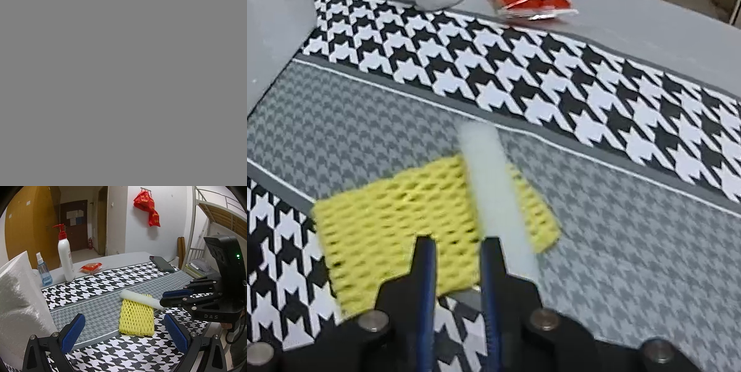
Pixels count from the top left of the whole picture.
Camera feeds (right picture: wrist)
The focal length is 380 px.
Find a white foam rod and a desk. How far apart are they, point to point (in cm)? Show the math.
White foam rod: pixel (494, 187), depth ≈ 18.8 cm
Desk: pixel (648, 39), depth ≈ 31.8 cm
Difference across the image ≈ 20.5 cm
Depth difference = 31.8 − 18.8 = 13.0 cm
Total distance = √(difference across the image² + depth difference²) = √(20.5² + 13.0²) = 24.3 cm
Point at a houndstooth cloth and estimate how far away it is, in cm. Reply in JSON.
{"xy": [579, 100], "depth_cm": 26.1}
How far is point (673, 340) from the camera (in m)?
0.143
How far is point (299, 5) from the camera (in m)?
0.314
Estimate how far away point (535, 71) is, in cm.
28.7
